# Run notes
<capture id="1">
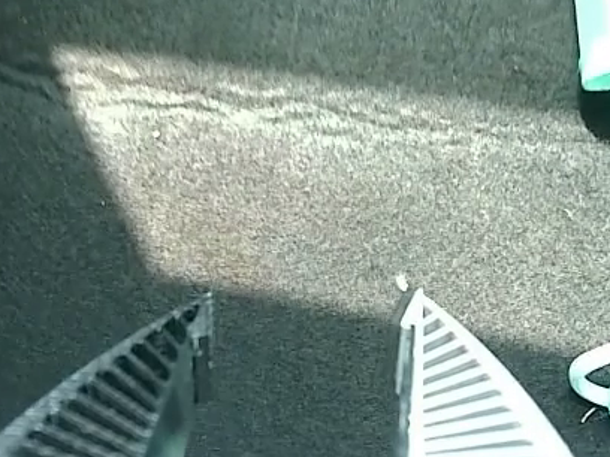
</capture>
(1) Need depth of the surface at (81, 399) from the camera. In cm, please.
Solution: 10.1 cm
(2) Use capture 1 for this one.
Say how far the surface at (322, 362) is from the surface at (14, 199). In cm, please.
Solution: 14.7 cm
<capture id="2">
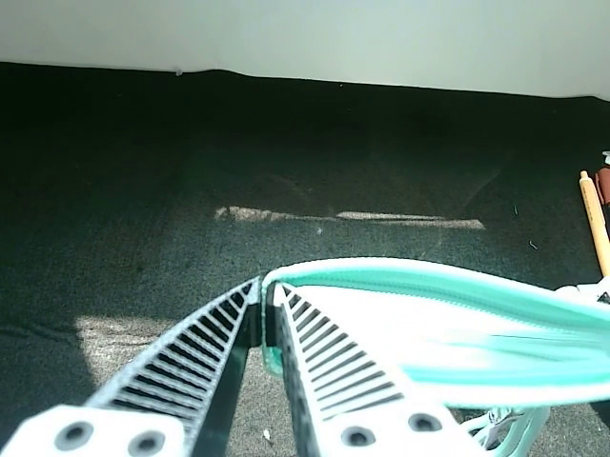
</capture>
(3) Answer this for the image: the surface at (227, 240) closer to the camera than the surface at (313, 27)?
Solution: yep
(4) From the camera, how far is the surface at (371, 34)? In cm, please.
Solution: 43.0 cm
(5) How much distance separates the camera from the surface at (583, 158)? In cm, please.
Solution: 36.9 cm
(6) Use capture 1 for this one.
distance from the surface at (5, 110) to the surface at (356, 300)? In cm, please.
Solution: 17.3 cm
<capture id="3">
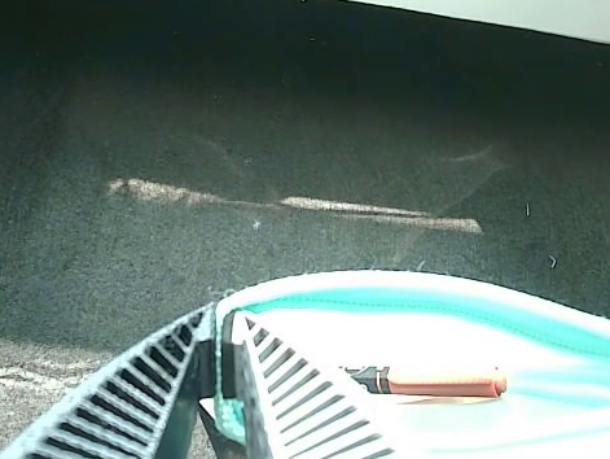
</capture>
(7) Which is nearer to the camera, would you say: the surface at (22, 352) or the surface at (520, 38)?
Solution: the surface at (22, 352)
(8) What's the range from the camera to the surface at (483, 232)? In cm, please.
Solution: 33.5 cm
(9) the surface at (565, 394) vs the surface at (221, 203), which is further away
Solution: the surface at (221, 203)
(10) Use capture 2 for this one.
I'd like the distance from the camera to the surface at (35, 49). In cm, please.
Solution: 46.9 cm
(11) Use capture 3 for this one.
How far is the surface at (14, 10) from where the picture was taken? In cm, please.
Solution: 35.8 cm
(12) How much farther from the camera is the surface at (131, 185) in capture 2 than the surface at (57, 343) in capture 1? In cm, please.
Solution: 10.0 cm
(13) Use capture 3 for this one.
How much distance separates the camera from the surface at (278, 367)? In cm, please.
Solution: 12.1 cm
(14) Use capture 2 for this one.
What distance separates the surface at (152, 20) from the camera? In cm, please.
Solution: 44.5 cm
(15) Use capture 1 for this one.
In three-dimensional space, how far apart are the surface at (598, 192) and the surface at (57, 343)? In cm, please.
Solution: 22.0 cm
